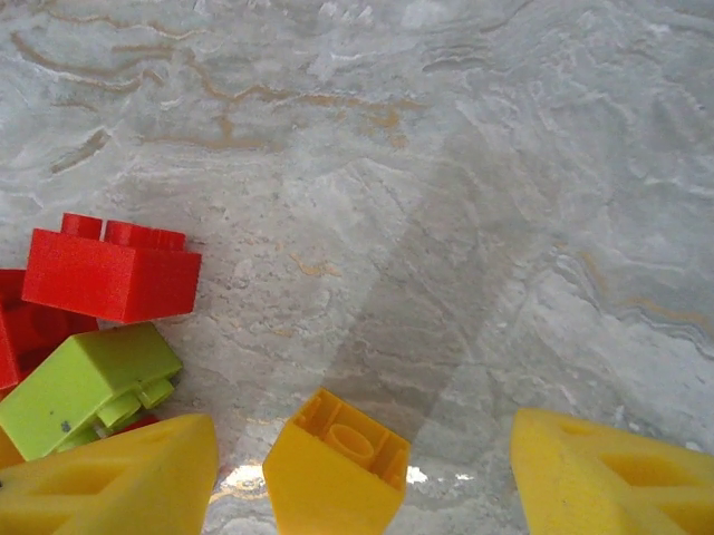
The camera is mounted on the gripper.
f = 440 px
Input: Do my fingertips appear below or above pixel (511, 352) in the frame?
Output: In the frame, the fingertips are below pixel (511, 352).
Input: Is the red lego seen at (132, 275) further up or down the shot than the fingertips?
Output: The red lego seen at (132, 275) is further up in the shot.
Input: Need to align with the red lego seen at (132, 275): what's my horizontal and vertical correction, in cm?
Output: Go 5.7 centimeters left and 2.4 centimeters up.
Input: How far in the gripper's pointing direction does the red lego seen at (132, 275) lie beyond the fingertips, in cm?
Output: I'd say 2.7 centimeters.
